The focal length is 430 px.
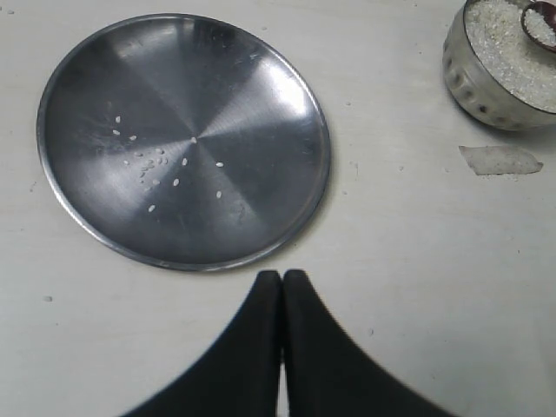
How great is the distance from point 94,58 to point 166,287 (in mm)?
166

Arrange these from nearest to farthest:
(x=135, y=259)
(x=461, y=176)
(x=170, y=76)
(x=135, y=259), (x=170, y=76), (x=461, y=176)

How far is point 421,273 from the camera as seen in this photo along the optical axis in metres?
0.323

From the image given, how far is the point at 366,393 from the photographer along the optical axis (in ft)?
0.207

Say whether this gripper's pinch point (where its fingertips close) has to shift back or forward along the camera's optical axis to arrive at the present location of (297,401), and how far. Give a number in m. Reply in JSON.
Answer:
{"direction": "back", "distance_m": 0.054}

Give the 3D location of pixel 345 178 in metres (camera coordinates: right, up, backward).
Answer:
(0.054, 0.009, -0.338)

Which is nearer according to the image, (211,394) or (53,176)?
(211,394)

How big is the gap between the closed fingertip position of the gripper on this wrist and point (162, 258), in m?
0.160

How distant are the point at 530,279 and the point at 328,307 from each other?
0.587 feet

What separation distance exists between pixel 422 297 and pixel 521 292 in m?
0.091

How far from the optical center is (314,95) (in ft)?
1.115

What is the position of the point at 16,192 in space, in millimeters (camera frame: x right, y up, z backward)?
(-158, -2, -262)

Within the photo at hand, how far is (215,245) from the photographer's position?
281mm

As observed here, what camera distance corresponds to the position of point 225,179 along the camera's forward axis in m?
0.304

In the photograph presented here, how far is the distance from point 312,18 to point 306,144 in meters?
0.144

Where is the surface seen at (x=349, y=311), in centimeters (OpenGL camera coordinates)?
(5.0, -8.4, -29.4)

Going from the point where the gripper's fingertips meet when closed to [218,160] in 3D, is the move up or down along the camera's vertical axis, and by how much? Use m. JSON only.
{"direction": "up", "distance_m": 0.053}

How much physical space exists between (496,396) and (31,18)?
1.393 ft

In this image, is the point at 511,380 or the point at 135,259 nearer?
the point at 135,259

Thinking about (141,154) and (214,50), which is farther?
(214,50)

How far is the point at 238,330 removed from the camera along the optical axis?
84mm

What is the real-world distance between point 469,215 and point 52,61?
13.46 inches

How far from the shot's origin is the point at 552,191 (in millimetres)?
397

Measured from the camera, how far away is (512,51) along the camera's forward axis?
39.0 centimetres

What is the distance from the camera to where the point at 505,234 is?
1.184ft

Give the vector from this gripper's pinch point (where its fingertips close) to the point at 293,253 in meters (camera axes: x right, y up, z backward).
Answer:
(0.010, -0.013, -0.180)

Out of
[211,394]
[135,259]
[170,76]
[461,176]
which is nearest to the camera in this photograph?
[211,394]
